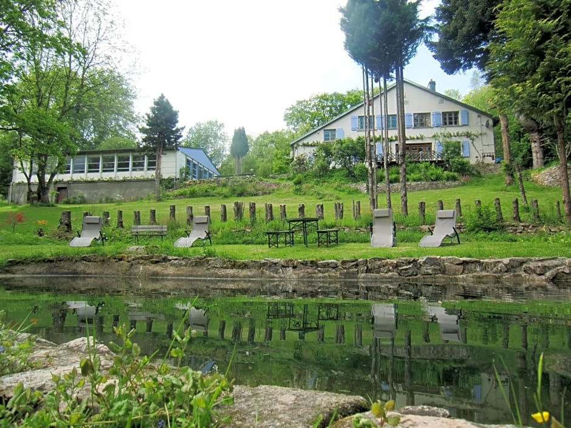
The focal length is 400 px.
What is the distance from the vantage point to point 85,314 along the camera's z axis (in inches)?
187

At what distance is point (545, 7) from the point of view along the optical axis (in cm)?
1227

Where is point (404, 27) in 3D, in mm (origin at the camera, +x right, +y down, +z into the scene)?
(4887, -7699, 16500)

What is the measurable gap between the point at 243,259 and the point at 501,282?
5581mm

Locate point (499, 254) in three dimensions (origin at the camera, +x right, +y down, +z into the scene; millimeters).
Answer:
(4706, 895, 8812)

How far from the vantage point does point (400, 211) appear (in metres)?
17.4

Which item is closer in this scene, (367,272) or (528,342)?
(528,342)

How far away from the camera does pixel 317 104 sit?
54.7 meters

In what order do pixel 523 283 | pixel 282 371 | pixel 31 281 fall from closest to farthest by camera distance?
1. pixel 282 371
2. pixel 523 283
3. pixel 31 281

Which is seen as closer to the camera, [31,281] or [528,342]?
[528,342]

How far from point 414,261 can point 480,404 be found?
6932mm

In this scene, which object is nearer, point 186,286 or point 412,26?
point 186,286

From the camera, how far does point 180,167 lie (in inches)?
1407

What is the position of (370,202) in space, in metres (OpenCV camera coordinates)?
(3.48, -0.47, 16.34)

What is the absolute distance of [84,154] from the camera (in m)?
36.5

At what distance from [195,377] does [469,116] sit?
38.4 m

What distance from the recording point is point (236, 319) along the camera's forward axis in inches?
179

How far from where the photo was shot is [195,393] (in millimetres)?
1400

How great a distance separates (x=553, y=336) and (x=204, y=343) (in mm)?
2996

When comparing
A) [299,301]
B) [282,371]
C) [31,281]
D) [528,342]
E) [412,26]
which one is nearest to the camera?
[282,371]

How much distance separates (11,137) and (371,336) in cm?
3726

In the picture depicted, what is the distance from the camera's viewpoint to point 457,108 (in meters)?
35.2

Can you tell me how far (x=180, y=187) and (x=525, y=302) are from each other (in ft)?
96.7
